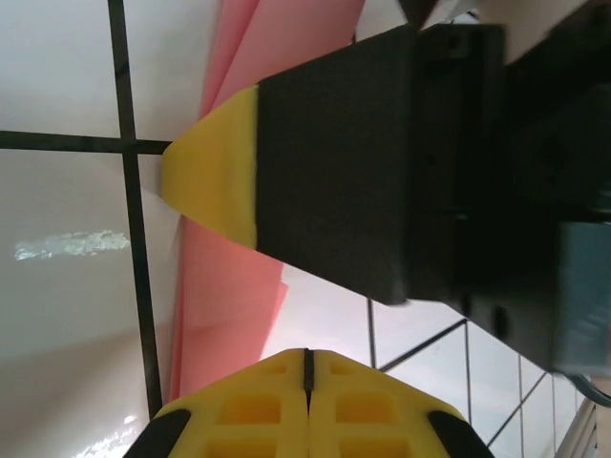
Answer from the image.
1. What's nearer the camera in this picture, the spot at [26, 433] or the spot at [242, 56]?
spot at [26, 433]
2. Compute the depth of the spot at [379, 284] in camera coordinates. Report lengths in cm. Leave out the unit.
7.9
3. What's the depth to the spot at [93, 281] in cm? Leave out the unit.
9.4
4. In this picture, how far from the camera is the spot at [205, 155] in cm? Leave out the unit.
8.8
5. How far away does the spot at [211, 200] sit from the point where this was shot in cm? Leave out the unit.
8.7
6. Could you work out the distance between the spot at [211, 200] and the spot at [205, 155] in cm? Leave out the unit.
1.1
